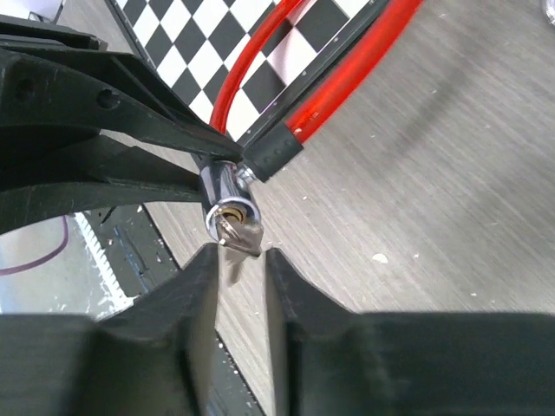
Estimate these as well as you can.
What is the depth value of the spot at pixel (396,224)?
approximately 29.9cm

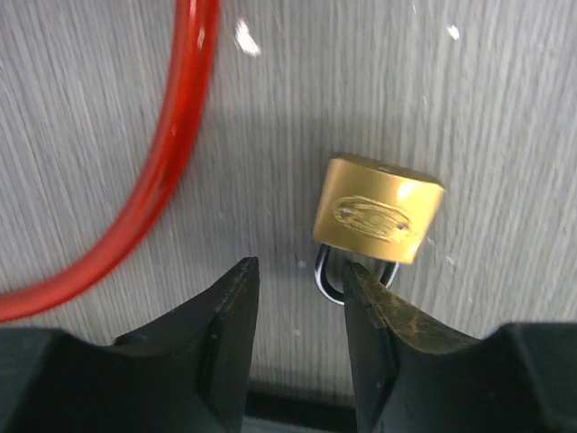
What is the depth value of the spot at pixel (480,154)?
approximately 12.6cm

